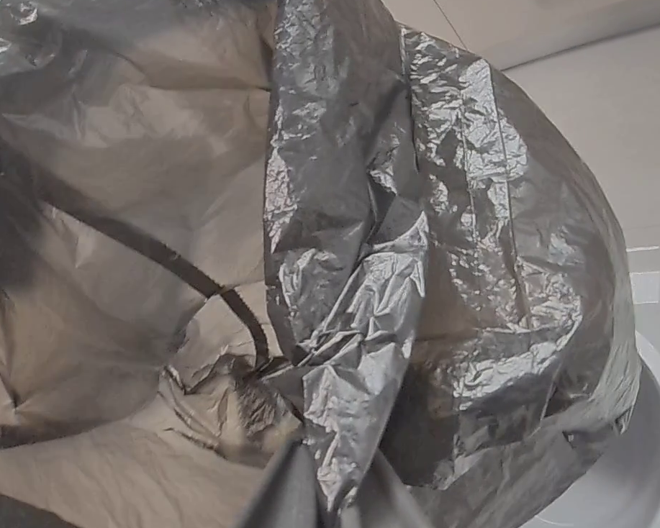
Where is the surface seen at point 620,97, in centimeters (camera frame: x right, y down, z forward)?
(52.6, -28.7, 52.6)

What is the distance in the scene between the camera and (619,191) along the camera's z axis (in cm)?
47.8

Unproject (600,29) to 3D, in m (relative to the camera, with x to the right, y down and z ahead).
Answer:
(0.558, -0.464, 0.568)

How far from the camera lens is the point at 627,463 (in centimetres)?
32.3

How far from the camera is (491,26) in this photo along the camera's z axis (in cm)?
61.8

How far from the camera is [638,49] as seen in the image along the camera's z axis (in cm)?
52.5

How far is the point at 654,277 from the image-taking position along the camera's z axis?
1.310 feet

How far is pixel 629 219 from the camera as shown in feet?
1.487

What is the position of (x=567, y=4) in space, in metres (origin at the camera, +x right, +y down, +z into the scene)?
(0.441, -0.463, 0.515)

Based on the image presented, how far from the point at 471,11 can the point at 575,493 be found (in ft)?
2.612

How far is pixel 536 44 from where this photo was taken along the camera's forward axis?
0.661 meters

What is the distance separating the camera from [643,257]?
41.9cm

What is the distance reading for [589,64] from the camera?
1.969 ft
